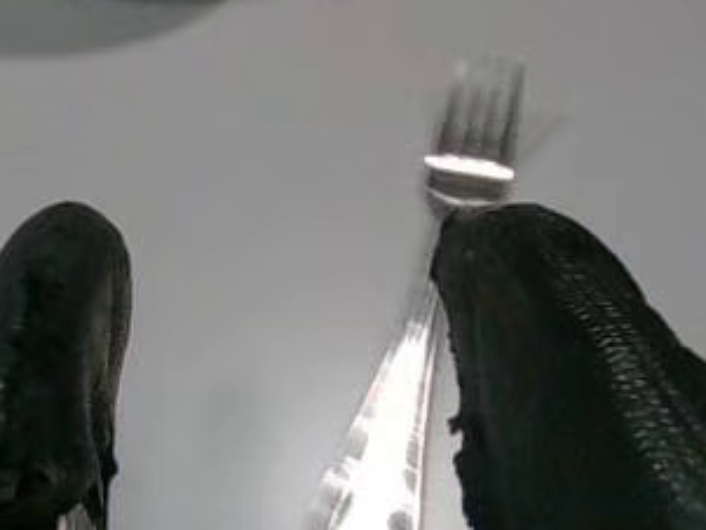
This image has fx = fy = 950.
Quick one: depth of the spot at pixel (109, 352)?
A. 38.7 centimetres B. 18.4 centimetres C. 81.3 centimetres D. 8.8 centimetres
D. 8.8 centimetres
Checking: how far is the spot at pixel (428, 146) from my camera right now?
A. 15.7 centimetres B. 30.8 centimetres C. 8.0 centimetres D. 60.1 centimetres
B. 30.8 centimetres
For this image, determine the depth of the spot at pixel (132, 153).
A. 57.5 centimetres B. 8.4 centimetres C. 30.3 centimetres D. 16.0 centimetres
C. 30.3 centimetres
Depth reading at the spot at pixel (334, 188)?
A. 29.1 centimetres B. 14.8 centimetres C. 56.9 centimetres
A. 29.1 centimetres
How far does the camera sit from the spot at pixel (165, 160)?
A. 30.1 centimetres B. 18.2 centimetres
A. 30.1 centimetres
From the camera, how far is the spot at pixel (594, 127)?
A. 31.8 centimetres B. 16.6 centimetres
A. 31.8 centimetres
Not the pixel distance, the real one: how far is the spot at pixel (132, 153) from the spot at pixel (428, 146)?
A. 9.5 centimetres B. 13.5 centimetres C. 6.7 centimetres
A. 9.5 centimetres
